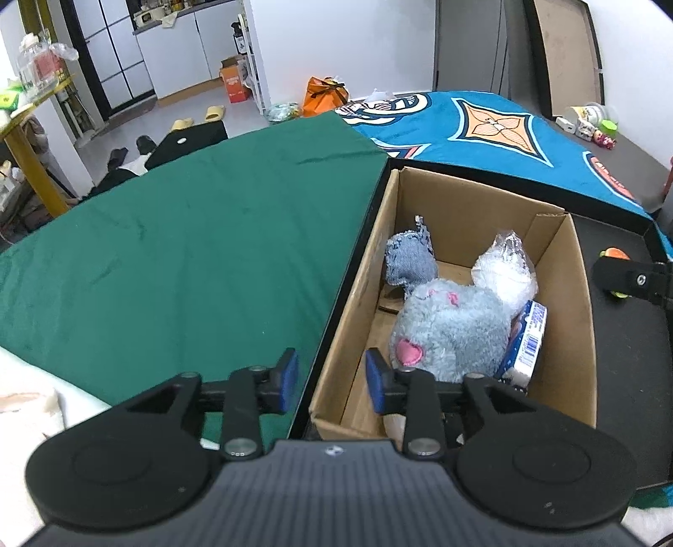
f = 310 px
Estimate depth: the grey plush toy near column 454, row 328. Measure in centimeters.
17.3 cm
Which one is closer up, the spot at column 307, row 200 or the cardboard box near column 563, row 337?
the cardboard box near column 563, row 337
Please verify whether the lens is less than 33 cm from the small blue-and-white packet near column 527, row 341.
yep
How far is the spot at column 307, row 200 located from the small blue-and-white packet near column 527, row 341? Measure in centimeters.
30.0 cm
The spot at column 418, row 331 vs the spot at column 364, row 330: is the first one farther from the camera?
nope
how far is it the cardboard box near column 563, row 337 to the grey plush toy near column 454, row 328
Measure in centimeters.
9.0 cm
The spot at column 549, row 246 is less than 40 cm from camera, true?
yep
